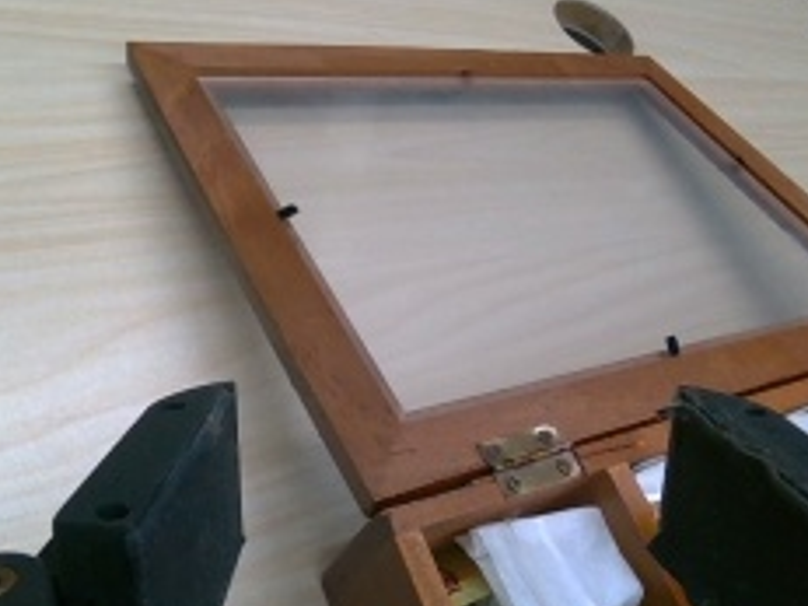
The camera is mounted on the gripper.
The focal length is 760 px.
The lid hinge located at [533, 464]: how wide? 0.014 metres
depth of the lid hinge located at [533, 464] 0.184 metres
What is the Euclidean distance between the wooden box located at [529, 250] and the lid hinge located at [533, 464]? 0.139 metres
